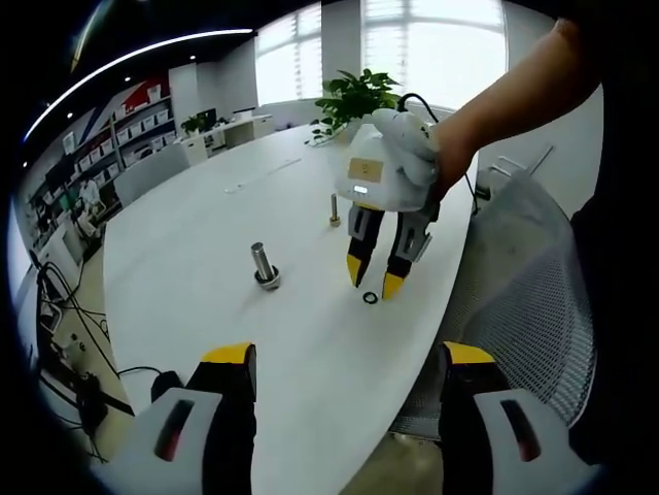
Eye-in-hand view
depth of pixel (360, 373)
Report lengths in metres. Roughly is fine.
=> 0.20 metres.
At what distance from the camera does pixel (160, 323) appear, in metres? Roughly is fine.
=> 0.23 metres.
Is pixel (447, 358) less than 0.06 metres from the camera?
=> No.
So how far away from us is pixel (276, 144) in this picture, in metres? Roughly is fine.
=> 0.93 metres.
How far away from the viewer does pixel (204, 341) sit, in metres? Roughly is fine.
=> 0.22 metres.
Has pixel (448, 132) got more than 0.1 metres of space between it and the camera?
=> Yes.
